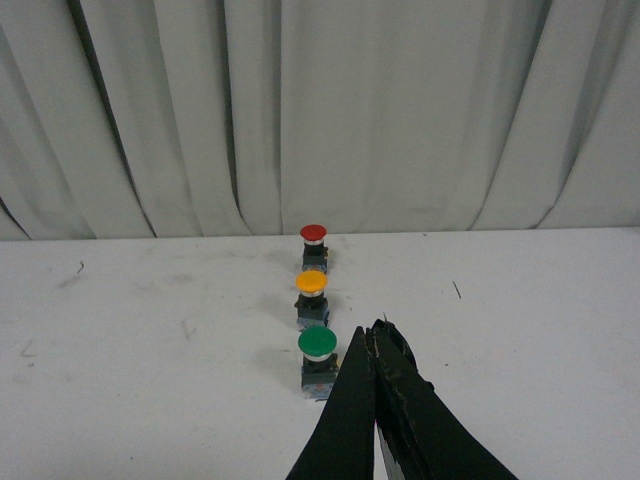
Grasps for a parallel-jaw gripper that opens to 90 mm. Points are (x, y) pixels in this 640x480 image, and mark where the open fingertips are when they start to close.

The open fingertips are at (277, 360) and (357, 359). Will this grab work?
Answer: Yes

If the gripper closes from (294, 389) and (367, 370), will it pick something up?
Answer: No

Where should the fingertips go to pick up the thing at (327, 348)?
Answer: [[289, 360], [345, 358]]

